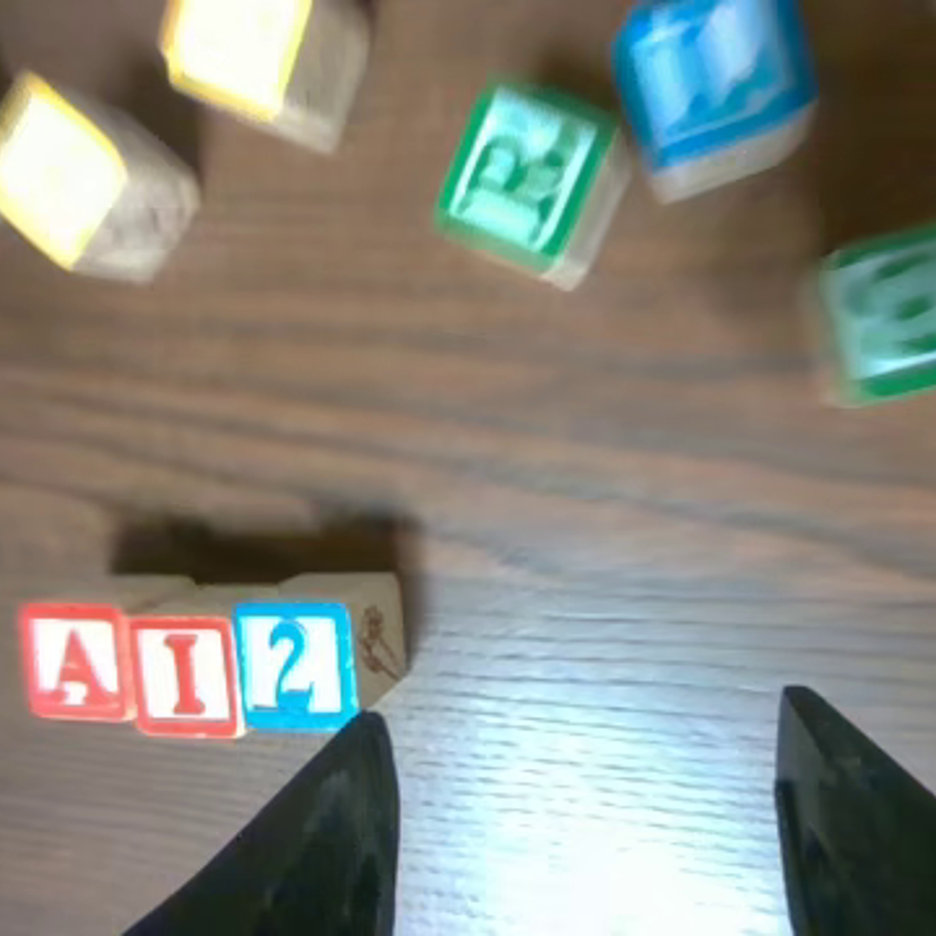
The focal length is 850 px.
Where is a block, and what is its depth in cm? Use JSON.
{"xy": [716, 79], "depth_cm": 16.4}
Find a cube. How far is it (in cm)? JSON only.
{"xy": [87, 183], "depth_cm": 19.4}
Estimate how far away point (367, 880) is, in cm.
8.3
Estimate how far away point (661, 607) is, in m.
0.21
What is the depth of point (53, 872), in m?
0.25
